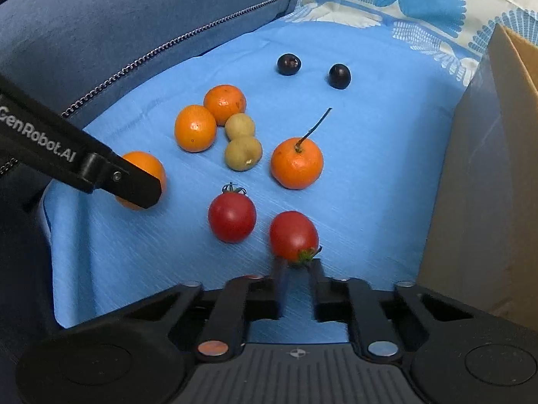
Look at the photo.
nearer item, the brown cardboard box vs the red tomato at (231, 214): the brown cardboard box
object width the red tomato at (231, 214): 0.031 meters
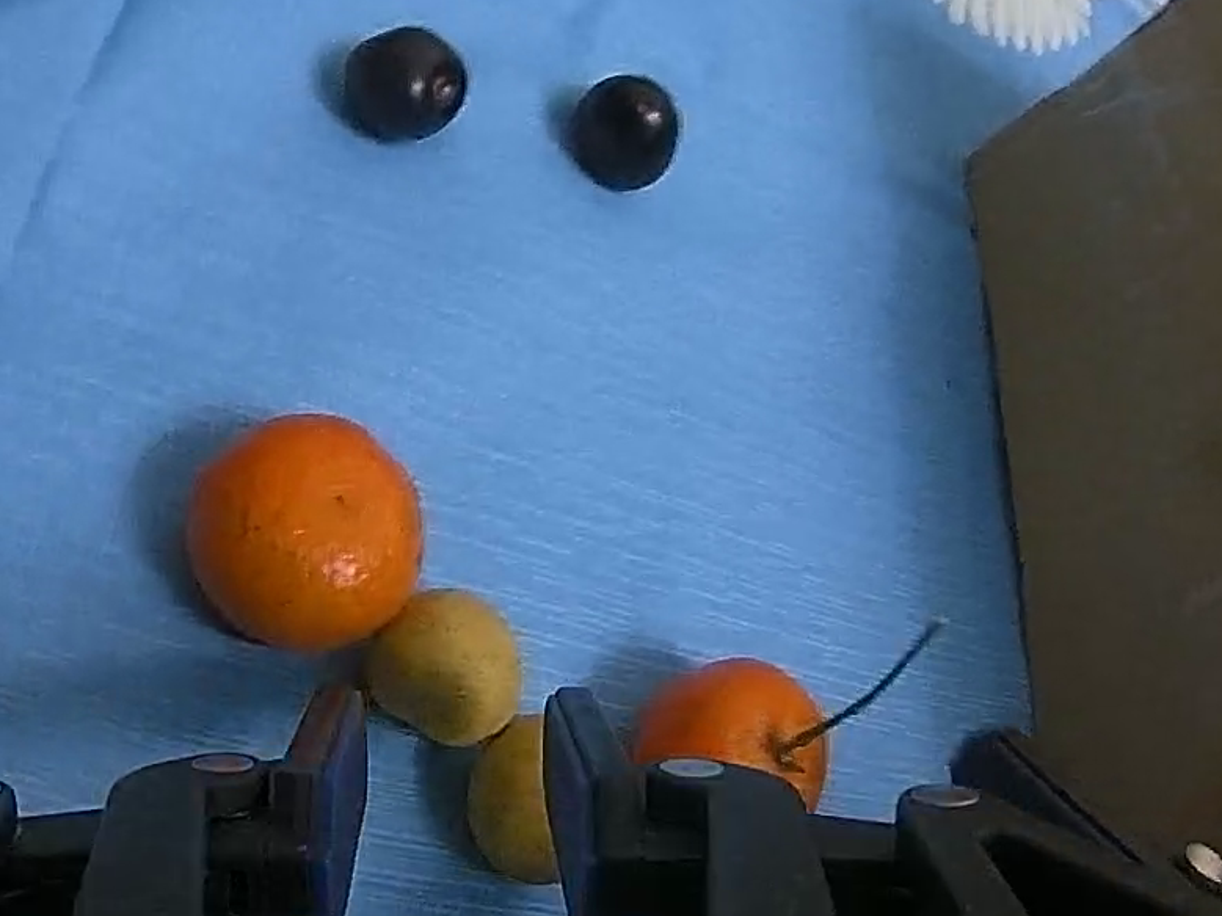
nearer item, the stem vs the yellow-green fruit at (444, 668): the yellow-green fruit
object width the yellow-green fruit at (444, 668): 0.025 meters
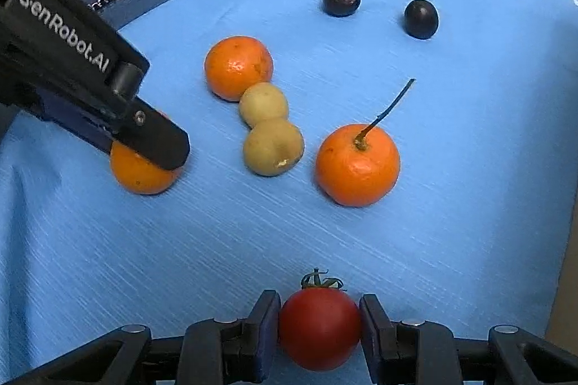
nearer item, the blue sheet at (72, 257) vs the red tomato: the red tomato
